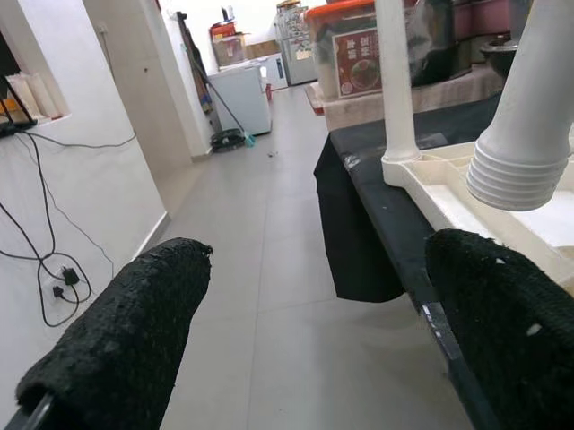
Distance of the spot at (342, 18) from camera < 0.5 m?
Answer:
no
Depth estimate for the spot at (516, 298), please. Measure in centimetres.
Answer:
7 cm
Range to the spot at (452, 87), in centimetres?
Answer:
106 cm
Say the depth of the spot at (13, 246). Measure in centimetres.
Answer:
112 cm
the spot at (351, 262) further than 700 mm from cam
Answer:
yes
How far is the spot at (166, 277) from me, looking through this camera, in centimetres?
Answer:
8 cm
